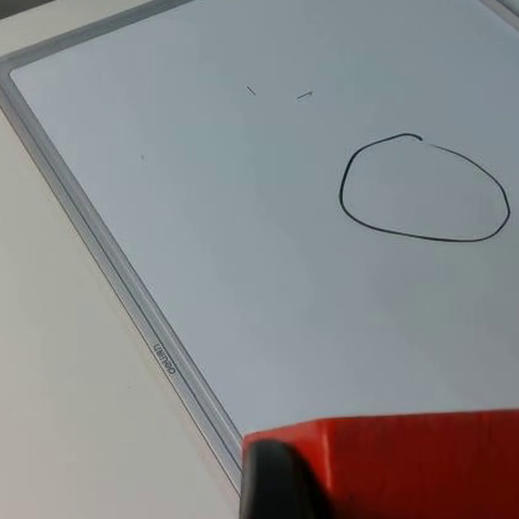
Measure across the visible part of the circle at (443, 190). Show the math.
Actual size ≈ 10.7 cm
Edge pixels: (342, 174), (508, 201)
Apparent size = √((508 - 342)² + (201 - 174)²) = 168 px
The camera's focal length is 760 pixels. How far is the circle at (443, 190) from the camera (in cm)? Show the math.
Distance = focal length · actual size / apparent size = 760 · 10.7 / 168 = 48.4 cm
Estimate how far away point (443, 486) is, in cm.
11.3
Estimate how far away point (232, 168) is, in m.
0.525
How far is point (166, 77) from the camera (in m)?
0.578
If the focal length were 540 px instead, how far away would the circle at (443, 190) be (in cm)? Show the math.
Distance = focal length · actual size / apparent size = 540 · 10.7 / 168 = 34.4 cm
